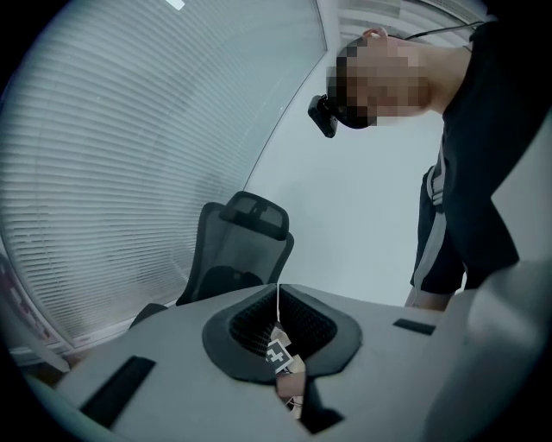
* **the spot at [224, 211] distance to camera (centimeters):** 57
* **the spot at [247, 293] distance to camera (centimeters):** 9
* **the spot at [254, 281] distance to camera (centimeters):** 63
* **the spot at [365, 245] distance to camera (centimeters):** 70
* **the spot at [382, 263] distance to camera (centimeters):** 67
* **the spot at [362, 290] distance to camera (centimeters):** 70
